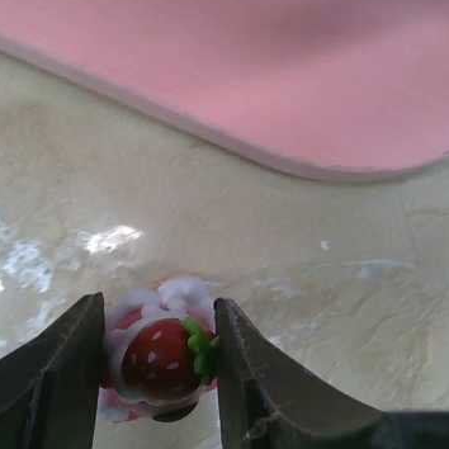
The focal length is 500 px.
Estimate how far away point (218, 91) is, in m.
0.18
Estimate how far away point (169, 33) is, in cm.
18.1
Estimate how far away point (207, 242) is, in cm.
20.0
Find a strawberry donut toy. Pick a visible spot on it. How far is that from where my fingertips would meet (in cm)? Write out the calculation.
Where the fingertips would meet: pixel (159, 313), depth ≈ 14.8 cm
Strawberry donut toy: pixel (160, 341), depth ≈ 12.8 cm
Ahead = object depth − fingertip depth = 12.8 − 14.8 = -2.0 cm
Right of the fingertips ≈ 0.1 cm
Down from the fingertips ≈ 0.4 cm
Straight-line distance = √(ahead² + right² + down²) = √((-2.0)² + 0.1² + 0.4²) = 2.0 cm
